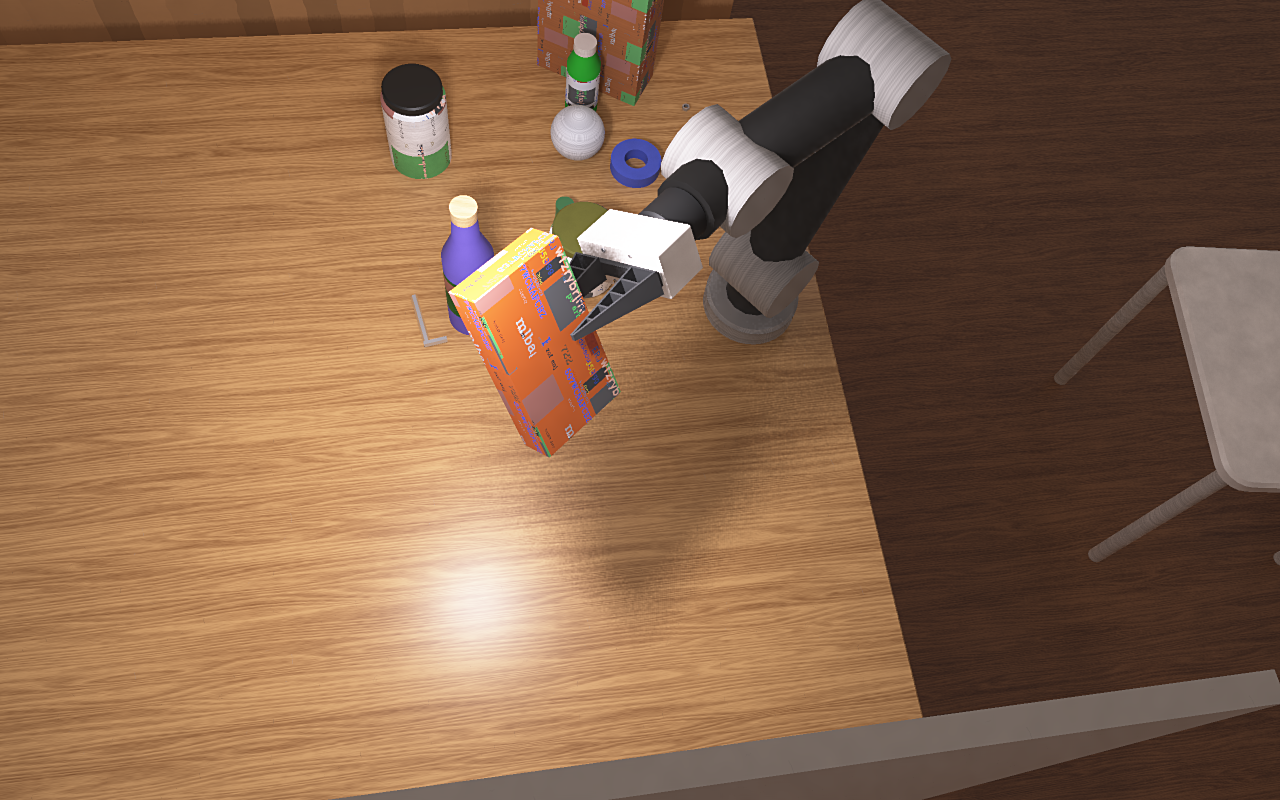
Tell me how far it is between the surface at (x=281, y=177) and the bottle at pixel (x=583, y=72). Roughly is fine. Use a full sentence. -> A straight line from the surface at (x=281, y=177) to the bottle at pixel (x=583, y=72) would be 0.4 metres long.
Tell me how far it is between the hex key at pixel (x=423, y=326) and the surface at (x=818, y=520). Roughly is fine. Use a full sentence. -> A straight line from the hex key at pixel (x=423, y=326) to the surface at (x=818, y=520) would be 0.5 metres long.
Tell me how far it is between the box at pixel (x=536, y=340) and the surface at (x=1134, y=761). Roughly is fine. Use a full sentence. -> A straight line from the box at pixel (x=536, y=340) to the surface at (x=1134, y=761) would be 1.5 metres long.
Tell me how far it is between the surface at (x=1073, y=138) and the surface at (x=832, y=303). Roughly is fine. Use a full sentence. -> A straight line from the surface at (x=1073, y=138) to the surface at (x=832, y=303) would be 0.8 metres long.
